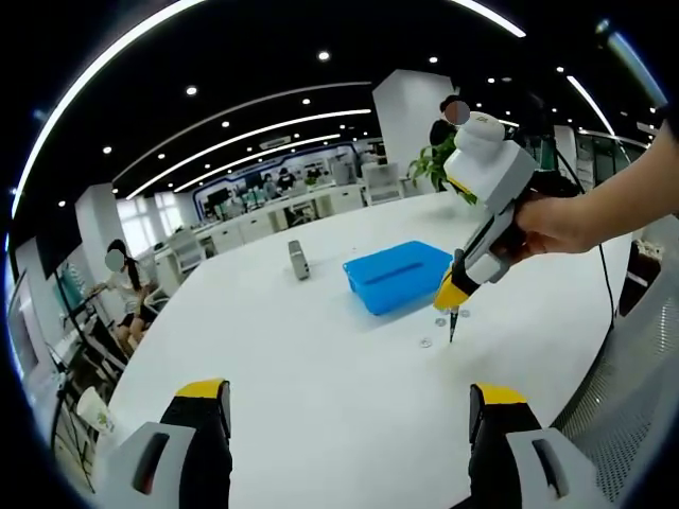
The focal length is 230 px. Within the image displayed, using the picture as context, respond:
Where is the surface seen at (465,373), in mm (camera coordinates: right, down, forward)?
(127, 110, 212)

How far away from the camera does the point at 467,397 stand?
18.5 cm

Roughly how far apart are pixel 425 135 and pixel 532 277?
2.993 m

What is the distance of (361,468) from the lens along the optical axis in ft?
0.475

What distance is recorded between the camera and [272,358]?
299mm

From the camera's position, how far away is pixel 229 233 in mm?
2422

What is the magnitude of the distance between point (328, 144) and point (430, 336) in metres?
5.724

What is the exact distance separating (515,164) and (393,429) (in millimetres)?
256

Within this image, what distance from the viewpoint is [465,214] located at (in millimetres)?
737

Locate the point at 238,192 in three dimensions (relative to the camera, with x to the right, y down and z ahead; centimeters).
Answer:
(-286.6, -211.0, 482.7)

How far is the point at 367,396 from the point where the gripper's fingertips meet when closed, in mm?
128

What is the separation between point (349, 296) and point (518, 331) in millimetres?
291

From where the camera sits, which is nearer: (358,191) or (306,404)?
(306,404)

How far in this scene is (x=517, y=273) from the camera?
0.350m

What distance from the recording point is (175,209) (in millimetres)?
4714

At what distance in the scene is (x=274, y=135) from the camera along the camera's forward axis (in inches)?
172.60

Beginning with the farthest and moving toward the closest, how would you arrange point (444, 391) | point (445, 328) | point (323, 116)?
1. point (323, 116)
2. point (445, 328)
3. point (444, 391)

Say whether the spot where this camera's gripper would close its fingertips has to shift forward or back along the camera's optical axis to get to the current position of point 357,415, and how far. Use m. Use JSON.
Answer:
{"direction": "forward", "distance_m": 0.085}

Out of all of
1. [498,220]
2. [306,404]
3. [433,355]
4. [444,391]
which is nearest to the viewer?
[498,220]

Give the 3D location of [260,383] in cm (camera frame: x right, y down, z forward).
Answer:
(-12.3, 14.4, 25.8)

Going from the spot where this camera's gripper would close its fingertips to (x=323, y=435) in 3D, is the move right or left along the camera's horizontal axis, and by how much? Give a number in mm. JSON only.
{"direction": "left", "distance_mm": 33}

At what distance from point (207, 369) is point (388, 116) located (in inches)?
158.05

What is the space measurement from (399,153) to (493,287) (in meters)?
3.592

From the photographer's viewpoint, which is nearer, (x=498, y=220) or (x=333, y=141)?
(x=498, y=220)

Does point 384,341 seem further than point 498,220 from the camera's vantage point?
Yes

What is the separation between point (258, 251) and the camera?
33.17 inches

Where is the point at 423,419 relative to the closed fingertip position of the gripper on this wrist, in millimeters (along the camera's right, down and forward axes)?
(66, 81, 62)
